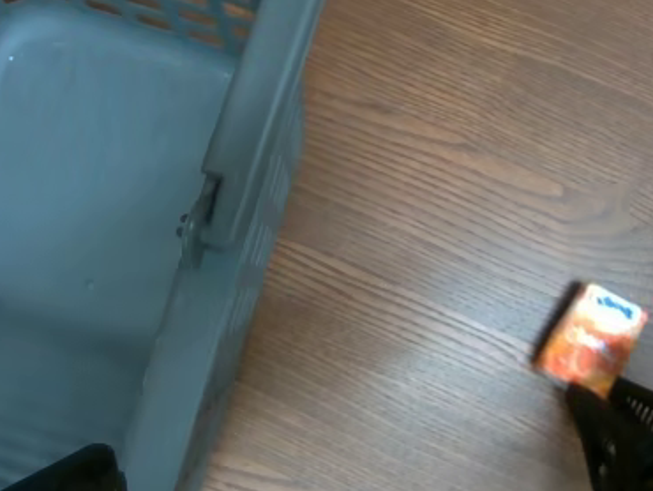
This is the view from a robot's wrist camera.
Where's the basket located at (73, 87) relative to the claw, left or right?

left

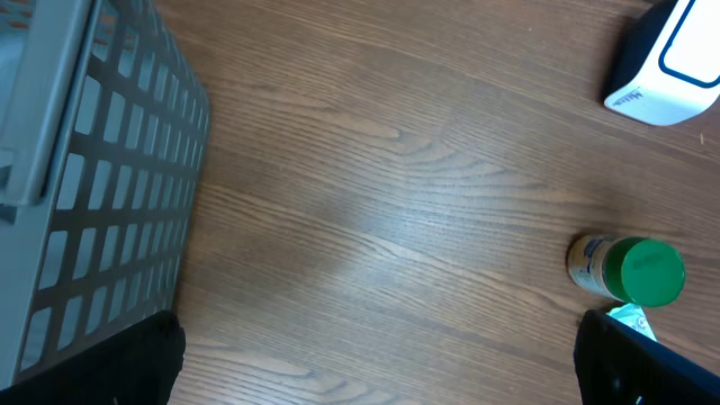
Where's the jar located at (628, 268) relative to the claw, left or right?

right

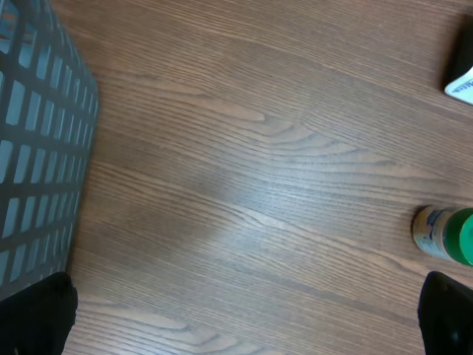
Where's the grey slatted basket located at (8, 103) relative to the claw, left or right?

left

